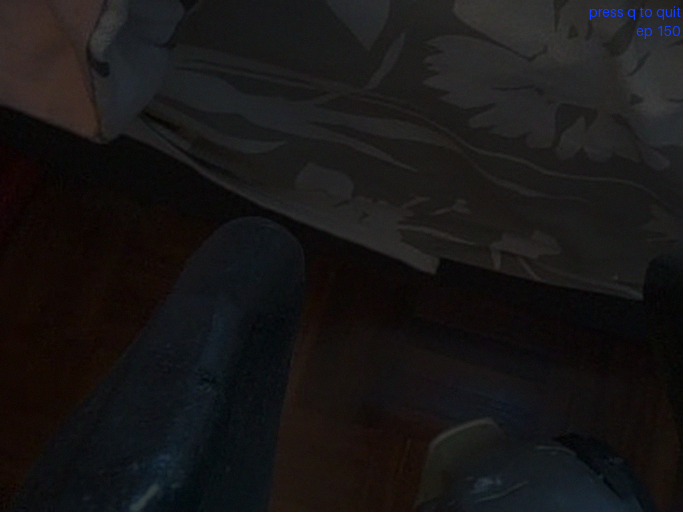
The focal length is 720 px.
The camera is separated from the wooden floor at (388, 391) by 61.0 cm.
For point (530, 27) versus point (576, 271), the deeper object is point (576, 271).
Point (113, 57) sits 20.0 cm from the camera.
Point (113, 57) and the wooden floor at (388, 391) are 45.6 cm apart.
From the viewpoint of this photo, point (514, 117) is 28.2 cm away.
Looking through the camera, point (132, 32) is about 21.0 cm away.
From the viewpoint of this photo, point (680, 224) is 32.1 cm away.
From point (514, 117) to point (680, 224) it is 10.7 cm.
